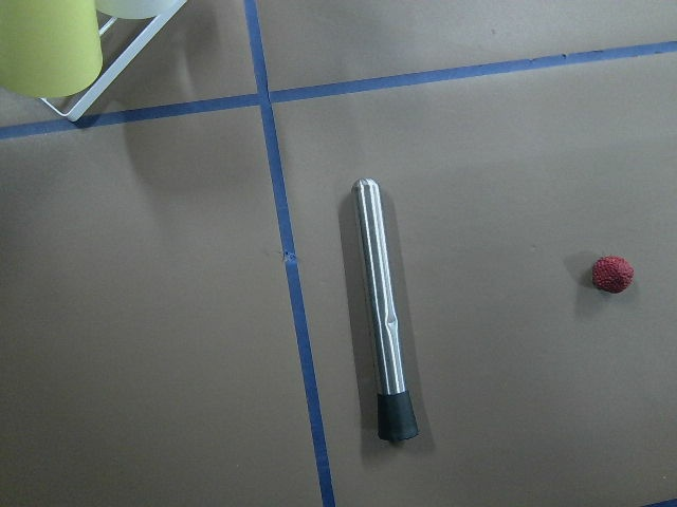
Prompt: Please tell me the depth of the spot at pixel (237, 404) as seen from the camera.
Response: 39.4 centimeters.

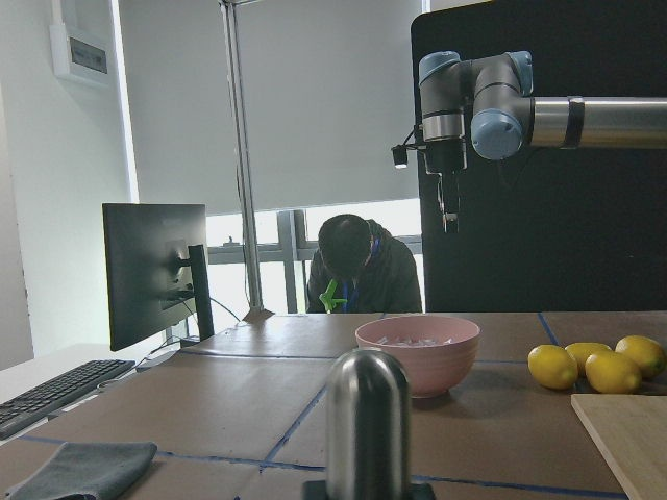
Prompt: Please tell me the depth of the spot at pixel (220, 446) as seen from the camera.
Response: 63.9 centimeters.

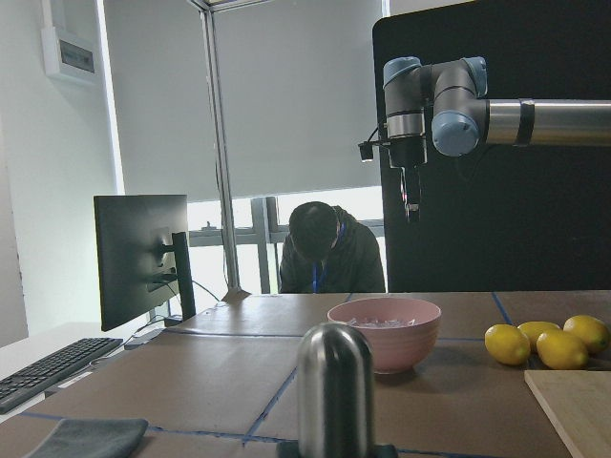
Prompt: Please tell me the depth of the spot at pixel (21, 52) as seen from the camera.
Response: 229.4 centimeters.

